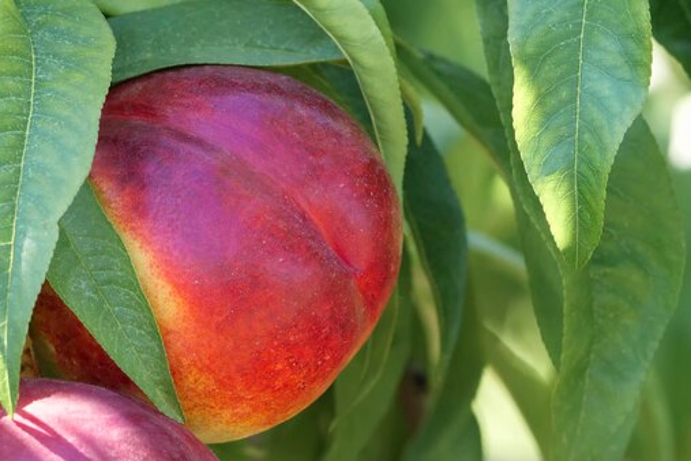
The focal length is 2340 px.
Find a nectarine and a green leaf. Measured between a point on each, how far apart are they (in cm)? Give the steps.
Nectarine: pixel (239, 240), depth ≈ 42.8 cm
Green leaf: pixel (619, 308), depth ≈ 47.5 cm
Offset across the image ≈ 7.4 cm
Depth offset = 47.5 - 42.8 = 4.7 cm
Distance = sqrt(offset across the image^2 + depth offset^2) = sqrt(7.4^2 + 4.7^2) = 8.8 cm
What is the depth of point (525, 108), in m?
0.427
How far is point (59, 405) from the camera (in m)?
0.415
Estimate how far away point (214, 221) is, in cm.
42.7
